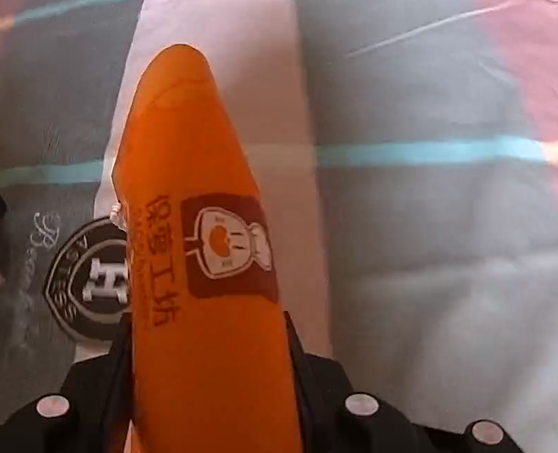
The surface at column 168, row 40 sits 299 mm from the camera.
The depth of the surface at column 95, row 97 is 279 mm.
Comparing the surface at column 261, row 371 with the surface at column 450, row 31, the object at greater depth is the surface at column 450, row 31.
